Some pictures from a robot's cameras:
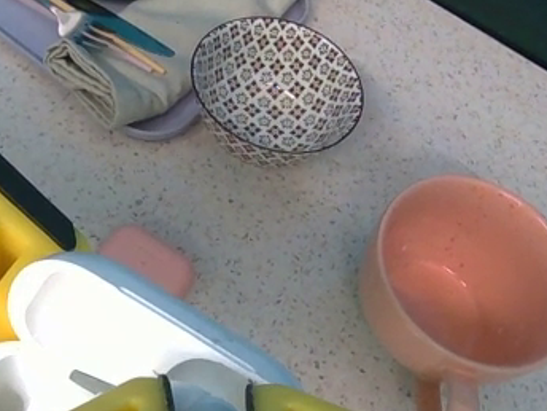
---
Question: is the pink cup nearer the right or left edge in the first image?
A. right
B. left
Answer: A.

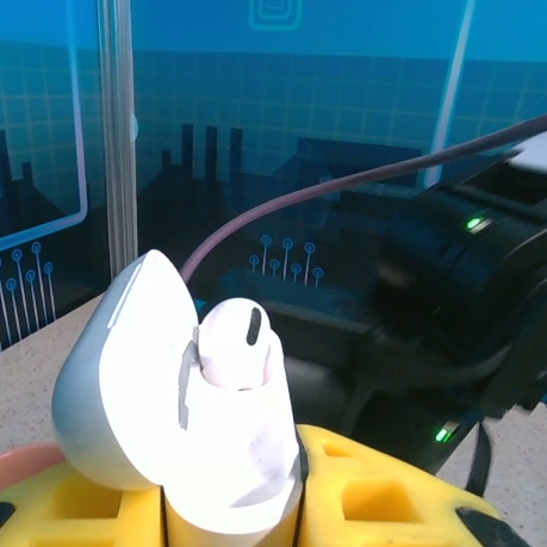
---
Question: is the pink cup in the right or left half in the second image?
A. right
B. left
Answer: B.

